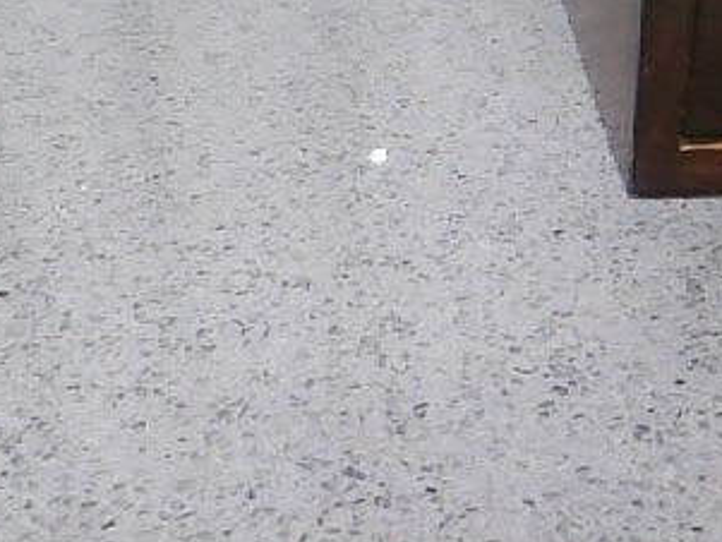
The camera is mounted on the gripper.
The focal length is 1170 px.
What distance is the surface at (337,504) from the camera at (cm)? 19.9 cm
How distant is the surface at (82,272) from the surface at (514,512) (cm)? 11.9 cm
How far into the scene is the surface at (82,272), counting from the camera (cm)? 26.6 cm
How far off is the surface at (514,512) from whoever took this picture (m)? 0.194 m
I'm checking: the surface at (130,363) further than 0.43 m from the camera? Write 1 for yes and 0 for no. 0
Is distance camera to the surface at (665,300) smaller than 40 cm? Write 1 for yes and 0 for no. 1
